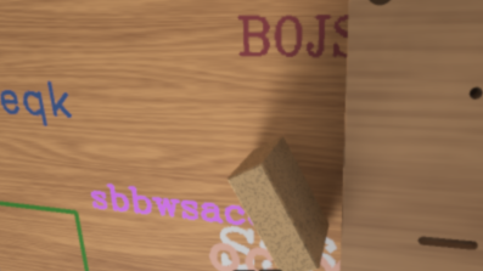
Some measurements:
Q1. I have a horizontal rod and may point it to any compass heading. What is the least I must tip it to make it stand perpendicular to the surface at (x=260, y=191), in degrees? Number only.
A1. 90

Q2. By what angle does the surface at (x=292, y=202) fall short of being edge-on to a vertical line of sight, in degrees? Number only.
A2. 0

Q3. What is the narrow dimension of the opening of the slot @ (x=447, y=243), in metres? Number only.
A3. 0.004

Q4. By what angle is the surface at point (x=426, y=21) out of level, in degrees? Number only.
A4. 0

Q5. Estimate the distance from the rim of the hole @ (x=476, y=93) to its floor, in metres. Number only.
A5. 0.008

